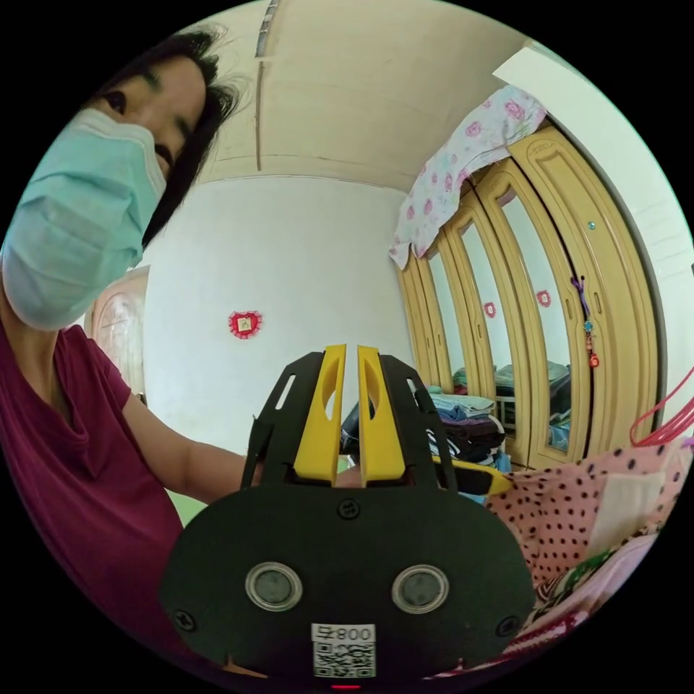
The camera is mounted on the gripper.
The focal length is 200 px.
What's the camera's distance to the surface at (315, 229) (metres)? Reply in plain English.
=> The depth is 2.25 meters.
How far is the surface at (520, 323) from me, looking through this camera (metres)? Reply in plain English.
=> 1.15 meters from the camera.
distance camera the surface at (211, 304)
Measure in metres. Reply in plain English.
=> Around 2.02 meters.
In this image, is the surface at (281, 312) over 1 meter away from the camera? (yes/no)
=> Yes.
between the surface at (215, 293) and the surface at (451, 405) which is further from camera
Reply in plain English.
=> The farther one is the surface at (215, 293).
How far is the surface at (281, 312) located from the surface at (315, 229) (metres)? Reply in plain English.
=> Just about 1.14 meters.
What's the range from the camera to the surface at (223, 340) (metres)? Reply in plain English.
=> Depth: 2.07 meters.
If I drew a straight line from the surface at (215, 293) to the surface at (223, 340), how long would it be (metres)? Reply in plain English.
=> The distance is about 0.57 meters.
